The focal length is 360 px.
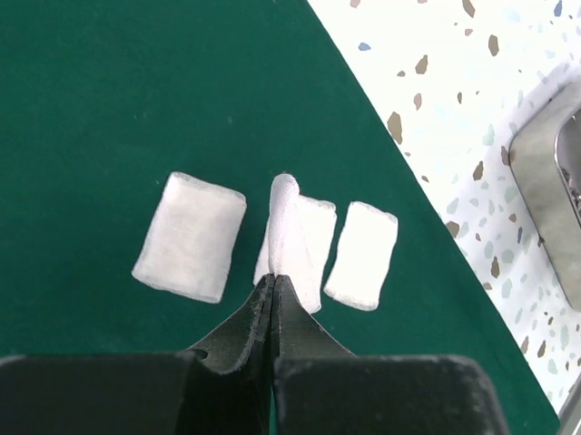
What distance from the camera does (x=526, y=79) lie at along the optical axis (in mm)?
339

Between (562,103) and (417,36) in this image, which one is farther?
(562,103)

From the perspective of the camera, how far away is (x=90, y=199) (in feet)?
0.61

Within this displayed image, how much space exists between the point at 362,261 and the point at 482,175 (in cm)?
15.0

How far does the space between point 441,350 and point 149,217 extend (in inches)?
10.11

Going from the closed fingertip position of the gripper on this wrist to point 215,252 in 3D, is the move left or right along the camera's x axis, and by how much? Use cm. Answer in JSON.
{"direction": "left", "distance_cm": 4.1}

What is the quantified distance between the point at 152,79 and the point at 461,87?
0.816 feet

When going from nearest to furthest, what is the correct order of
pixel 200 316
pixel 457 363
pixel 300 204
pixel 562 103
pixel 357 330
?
pixel 457 363 < pixel 200 316 < pixel 300 204 < pixel 357 330 < pixel 562 103

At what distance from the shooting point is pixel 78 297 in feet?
0.61

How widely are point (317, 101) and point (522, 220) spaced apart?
0.25m

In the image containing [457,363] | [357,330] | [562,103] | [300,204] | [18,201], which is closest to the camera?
[457,363]

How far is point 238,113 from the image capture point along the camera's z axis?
0.22m

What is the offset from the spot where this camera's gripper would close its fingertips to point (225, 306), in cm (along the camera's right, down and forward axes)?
(-3.6, 2.9, 7.0)

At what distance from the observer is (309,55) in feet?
0.78

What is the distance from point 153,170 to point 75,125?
1.72 inches

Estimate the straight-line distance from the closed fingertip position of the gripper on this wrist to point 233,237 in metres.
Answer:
0.08

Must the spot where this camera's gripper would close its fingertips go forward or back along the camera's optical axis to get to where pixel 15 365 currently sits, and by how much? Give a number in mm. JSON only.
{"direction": "back", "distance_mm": 116}

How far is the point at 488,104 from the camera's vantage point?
31.7 centimetres

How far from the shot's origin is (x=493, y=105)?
32.0cm

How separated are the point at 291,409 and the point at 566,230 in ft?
1.28

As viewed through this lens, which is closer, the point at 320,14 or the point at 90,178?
the point at 90,178

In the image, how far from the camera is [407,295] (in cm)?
28.1

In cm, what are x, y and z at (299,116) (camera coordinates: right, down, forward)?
(0.2, -7.0, 23.6)

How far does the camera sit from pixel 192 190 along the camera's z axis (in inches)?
8.19

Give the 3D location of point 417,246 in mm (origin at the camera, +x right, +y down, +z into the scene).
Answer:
(97, 21, 284)

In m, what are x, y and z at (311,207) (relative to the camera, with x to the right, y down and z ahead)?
(0.010, -0.009, 0.241)

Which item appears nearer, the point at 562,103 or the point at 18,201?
the point at 18,201
